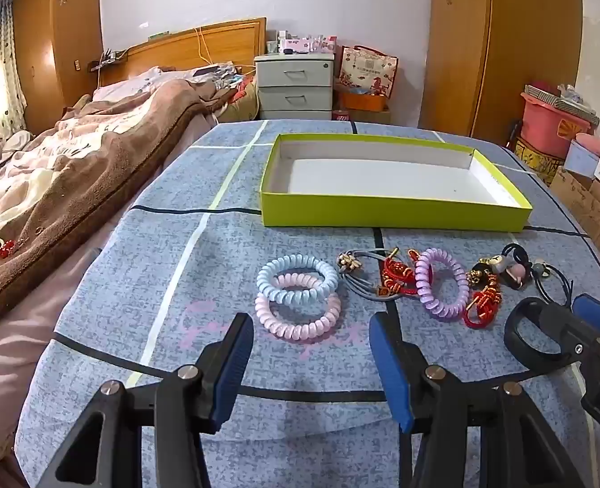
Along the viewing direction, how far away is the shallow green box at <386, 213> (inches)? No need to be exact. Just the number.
9
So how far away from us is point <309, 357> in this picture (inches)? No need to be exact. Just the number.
6
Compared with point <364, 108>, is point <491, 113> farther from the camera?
Nope
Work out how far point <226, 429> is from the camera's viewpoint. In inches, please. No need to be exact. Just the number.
5
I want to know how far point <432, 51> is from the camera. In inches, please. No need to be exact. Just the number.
49
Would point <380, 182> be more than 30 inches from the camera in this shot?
Nope
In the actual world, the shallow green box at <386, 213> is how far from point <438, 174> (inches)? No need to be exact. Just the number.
6
